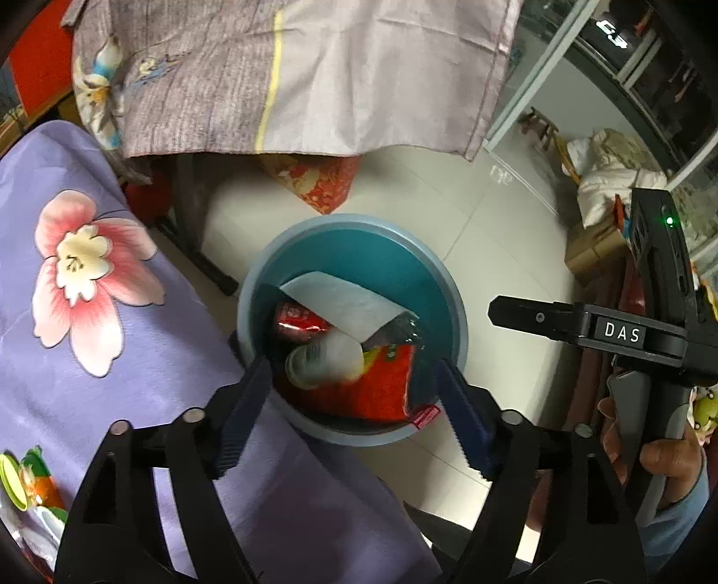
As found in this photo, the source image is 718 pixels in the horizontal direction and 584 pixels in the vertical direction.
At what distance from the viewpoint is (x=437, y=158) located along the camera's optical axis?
1.090 m

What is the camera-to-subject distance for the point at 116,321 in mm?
127

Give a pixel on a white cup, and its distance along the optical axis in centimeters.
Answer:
(327,359), 26.4 centimeters

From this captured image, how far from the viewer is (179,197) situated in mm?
471

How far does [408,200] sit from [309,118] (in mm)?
610

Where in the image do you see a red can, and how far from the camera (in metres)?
(295,321), 0.314 metres

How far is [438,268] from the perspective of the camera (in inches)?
11.78

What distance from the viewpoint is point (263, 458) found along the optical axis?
0.451 ft

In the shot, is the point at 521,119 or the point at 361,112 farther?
the point at 521,119

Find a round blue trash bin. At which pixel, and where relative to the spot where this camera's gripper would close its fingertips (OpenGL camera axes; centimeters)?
(359,224), offset (0.9, 10.8, -16.6)

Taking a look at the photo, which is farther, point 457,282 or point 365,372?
point 457,282

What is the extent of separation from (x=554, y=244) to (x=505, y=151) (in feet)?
2.235

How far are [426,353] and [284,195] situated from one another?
689mm

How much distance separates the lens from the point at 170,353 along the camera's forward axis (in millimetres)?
138

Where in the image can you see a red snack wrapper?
[385,382]

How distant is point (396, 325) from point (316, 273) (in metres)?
0.112

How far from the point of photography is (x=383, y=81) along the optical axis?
1.127ft

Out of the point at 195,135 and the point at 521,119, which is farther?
the point at 521,119

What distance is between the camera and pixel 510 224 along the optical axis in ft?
3.424

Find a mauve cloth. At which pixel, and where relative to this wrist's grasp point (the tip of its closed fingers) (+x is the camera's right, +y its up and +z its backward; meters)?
(292, 76), offset (-0.089, 0.365, -0.191)

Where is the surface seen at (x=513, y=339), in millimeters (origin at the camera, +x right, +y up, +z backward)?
(553, -162, -814)

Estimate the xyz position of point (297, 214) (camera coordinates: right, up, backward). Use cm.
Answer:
(-15.9, 23.3, -79.6)

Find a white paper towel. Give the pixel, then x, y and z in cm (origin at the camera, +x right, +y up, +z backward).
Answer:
(345,306), at (-0.5, -1.5, -28.2)
